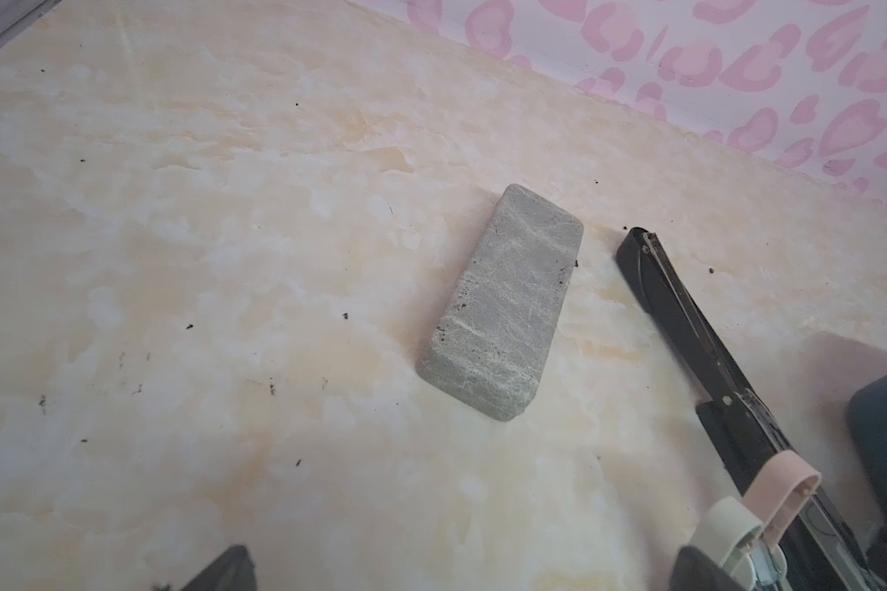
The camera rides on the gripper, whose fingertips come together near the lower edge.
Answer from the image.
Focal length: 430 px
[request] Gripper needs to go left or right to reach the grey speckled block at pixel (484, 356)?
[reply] right
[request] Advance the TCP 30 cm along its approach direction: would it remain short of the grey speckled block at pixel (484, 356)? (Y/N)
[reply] N
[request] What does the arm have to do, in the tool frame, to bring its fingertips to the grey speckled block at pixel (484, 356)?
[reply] right: 1.7 cm, then down: 3.2 cm, then forward: 14.0 cm
